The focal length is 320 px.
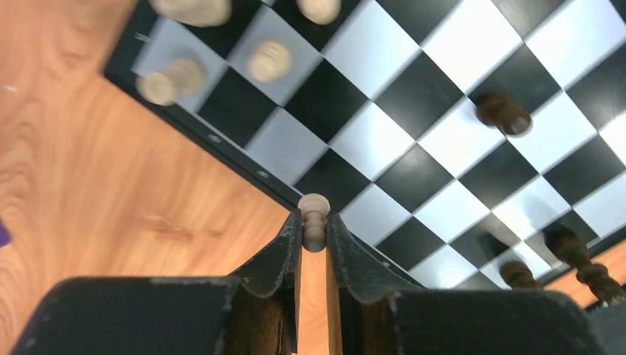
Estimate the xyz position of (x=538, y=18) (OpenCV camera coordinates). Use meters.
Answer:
(0.095, -0.070, 0.136)

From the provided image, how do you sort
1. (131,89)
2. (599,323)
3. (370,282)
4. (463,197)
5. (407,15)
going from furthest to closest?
(599,323), (463,197), (131,89), (407,15), (370,282)

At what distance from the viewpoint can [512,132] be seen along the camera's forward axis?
0.133m

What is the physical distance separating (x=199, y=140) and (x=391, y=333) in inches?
6.16

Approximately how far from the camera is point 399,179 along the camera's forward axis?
175 millimetres

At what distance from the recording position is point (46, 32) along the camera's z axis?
162 mm

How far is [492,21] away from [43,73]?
0.228 m

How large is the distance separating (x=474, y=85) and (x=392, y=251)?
0.345 ft

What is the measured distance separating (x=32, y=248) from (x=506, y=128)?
0.311 m

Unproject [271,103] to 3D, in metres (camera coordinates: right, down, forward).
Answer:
(-0.023, -0.038, 0.158)

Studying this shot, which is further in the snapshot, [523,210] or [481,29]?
[523,210]

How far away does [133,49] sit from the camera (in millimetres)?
149

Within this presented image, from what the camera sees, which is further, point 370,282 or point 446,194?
point 446,194

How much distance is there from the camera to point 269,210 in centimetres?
20.7

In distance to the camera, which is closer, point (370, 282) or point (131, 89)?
point (370, 282)

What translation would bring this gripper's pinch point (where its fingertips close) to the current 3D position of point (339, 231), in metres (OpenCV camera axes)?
(0.009, 0.001, -0.035)

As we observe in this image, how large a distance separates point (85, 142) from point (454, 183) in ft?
0.709

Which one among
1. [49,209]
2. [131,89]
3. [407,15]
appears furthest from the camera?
[49,209]

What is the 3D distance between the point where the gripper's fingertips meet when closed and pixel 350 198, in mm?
38

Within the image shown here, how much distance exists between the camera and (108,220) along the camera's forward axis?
216 millimetres

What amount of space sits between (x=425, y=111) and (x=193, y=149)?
0.434 feet

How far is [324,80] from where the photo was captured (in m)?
0.152

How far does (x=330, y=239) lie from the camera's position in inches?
4.24

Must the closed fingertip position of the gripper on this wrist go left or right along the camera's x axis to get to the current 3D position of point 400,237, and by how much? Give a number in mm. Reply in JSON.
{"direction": "right", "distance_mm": 51}

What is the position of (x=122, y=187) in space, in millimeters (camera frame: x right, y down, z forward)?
(-125, 4, 203)

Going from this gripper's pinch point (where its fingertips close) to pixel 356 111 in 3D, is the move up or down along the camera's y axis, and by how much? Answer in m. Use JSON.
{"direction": "up", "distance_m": 0.052}

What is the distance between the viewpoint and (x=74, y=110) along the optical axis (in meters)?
0.180
